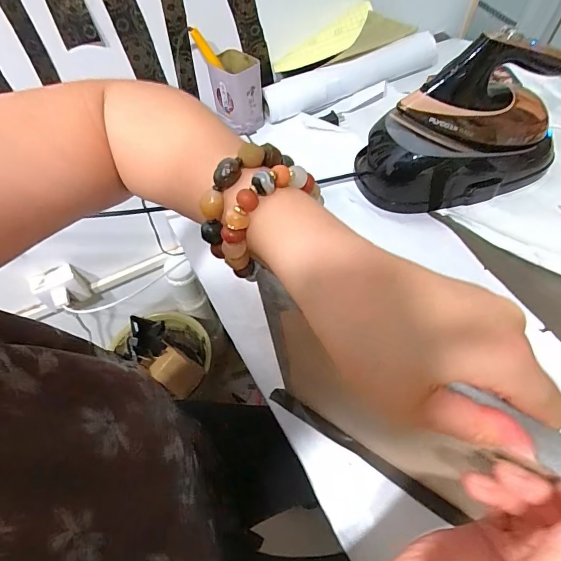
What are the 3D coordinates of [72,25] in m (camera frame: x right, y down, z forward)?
(-0.295, -0.361, 0.555)

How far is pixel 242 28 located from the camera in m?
0.675

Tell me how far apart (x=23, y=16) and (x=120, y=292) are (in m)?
0.608

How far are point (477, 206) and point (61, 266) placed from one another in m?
0.814

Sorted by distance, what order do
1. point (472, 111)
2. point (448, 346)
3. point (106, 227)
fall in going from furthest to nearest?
point (106, 227)
point (472, 111)
point (448, 346)

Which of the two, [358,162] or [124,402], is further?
[358,162]

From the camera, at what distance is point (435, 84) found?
500 millimetres

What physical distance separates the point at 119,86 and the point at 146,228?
61.3 centimetres

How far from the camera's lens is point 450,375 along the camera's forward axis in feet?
0.519

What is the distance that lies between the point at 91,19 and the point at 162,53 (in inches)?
4.94

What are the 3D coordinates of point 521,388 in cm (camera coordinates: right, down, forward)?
(9.7, 4.4, 15.9)

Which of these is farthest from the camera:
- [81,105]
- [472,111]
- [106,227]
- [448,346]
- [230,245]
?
[106,227]

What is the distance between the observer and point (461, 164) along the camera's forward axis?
1.785ft

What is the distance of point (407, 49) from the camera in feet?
2.431

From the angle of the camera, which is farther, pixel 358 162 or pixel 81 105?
pixel 358 162

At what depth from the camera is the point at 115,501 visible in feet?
0.751

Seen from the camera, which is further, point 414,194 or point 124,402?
point 414,194

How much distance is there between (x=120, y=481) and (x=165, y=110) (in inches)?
9.21

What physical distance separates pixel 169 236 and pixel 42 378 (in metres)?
0.729

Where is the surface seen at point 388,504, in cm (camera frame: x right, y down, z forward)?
(10.6, 22.1, 38.8)

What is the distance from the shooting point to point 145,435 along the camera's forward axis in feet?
0.871

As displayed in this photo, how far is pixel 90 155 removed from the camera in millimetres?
254

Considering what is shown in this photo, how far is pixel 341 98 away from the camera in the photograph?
733mm
